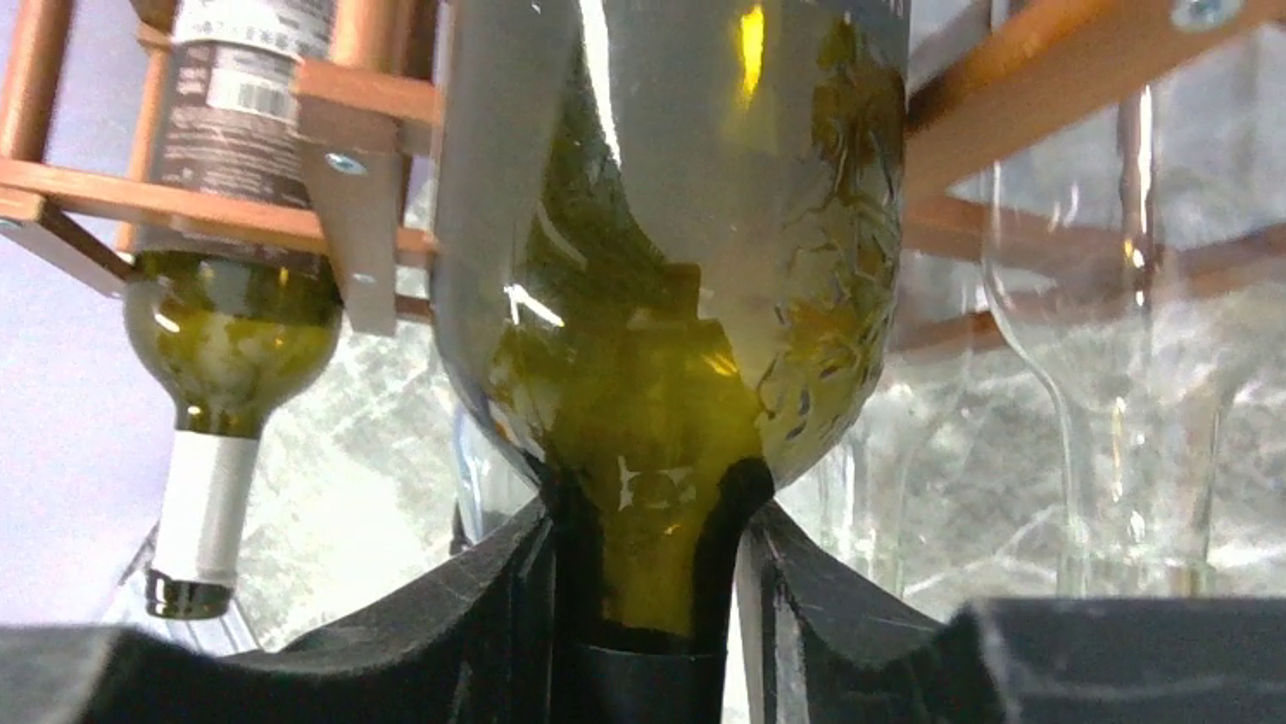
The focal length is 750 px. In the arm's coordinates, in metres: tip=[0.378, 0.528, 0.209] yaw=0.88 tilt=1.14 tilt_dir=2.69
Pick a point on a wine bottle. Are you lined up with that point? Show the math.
Wine bottle: at (667, 194)
Spot straight below the gripper: (659, 505)
Gap right in the picture: about 0.030 m
Gap up in the picture: about 0.035 m
Picture right, in the arm's axes = (cos(yaw), sin(yaw)) = (cos(0.88), sin(0.88)) = (0.637, 0.771)
Picture up, in the arm's axes = (-sin(yaw), cos(yaw)) = (-0.771, 0.637)
Move = gap right * picture right + gap up * picture up = 0.030 * (0.637, 0.771) + 0.035 * (-0.771, 0.637) = (-0.008, 0.045) m
New position = tip + move = (0.378, 0.528) + (-0.008, 0.045) = (0.370, 0.573) m
Length of the move = sqrt((-0.008)^2 + 0.045^2) = 0.046 m
Lined up (within 0.02 m)? 0.046 >= 0.02, so no
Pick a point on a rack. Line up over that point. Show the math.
Rack: at (1074, 52)
Spot straight below the gripper: (659, 505)
Gap right in the picture: about 0.079 m
Gap up in the picture: about 0.056 m
Picture right, in the arm's axes = (cos(yaw), sin(yaw)) = (cos(0.88), sin(0.88)) = (0.637, 0.771)
Picture up, in the arm's axes = (-sin(yaw), cos(yaw)) = (-0.771, 0.637)
Move = gap right * picture right + gap up * picture up = 0.079 * (0.637, 0.771) + 0.056 * (-0.771, 0.637) = (0.007, 0.097) m
New position = tip + move = (0.378, 0.528) + (0.007, 0.097) = (0.385, 0.625) m
Length of the move = sqrt(0.007^2 + 0.097^2) = 0.097 m
Already lined up (within 0.02 m)? 0.097 >= 0.02, so no
